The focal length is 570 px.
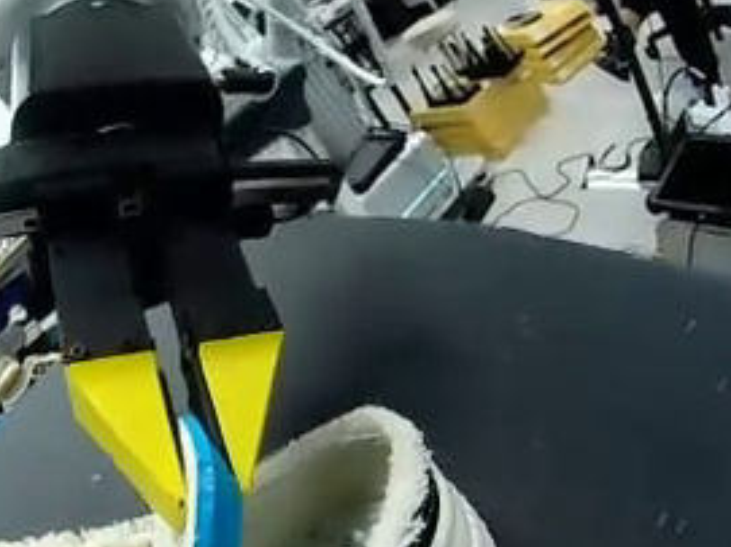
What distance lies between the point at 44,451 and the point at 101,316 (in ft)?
1.116

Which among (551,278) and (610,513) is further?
(551,278)

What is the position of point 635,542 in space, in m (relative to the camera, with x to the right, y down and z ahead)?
(0.079, 0.066, 0.132)

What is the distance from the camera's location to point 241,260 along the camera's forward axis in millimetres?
156

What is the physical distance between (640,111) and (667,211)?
4.129 feet

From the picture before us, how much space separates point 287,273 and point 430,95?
2.002 m

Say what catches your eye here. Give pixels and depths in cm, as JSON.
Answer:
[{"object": "shoe", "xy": [392, 545], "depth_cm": 10.2}, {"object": "blue insole", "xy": [211, 513], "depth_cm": 9.3}]

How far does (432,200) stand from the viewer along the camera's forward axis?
1871 millimetres

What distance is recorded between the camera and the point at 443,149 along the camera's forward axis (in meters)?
2.290

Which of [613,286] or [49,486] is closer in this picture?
[613,286]

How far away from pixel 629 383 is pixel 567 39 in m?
2.672

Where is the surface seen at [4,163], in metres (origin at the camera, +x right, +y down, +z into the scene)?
(-0.098, -0.036, 0.137)

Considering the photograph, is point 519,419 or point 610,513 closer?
point 610,513

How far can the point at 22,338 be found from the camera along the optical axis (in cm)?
116.1

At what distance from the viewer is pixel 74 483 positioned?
31.2 cm

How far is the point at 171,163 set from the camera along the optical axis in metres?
0.155

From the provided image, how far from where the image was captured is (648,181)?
1.568 metres

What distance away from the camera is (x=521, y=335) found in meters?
0.221
